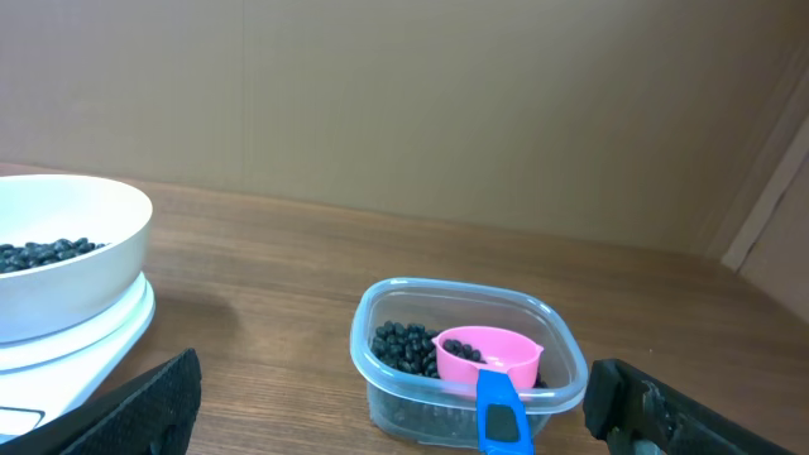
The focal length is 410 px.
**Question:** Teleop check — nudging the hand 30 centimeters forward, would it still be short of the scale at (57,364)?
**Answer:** no

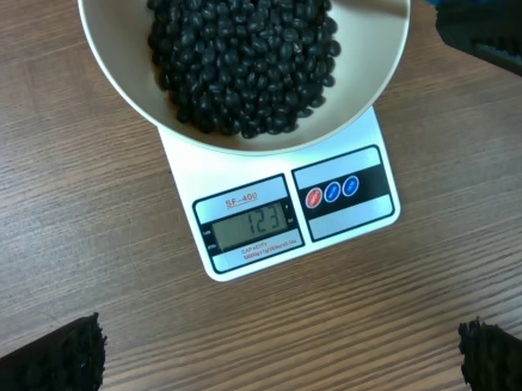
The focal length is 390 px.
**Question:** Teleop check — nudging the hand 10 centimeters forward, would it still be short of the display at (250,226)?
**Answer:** yes

